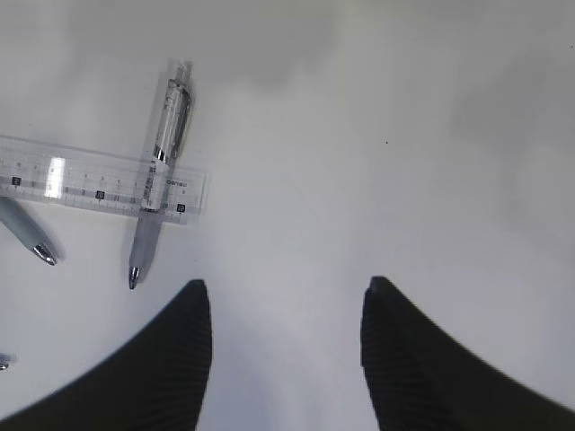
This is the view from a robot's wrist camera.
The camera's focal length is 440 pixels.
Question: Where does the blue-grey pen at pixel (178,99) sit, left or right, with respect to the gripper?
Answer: left

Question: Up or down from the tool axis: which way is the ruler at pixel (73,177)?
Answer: down

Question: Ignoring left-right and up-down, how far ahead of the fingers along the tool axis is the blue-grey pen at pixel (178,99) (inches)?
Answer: approximately 7.2 inches

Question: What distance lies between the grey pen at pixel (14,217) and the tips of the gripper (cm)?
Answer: approximately 23.3 centimetres

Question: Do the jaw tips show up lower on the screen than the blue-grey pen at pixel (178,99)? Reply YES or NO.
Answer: YES

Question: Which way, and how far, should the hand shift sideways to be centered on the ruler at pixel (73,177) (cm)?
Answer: 13.1 centimetres to the left

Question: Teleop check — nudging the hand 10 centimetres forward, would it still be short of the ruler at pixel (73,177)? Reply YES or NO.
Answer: YES

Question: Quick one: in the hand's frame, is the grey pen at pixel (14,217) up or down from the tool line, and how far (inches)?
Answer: 2.1 inches down

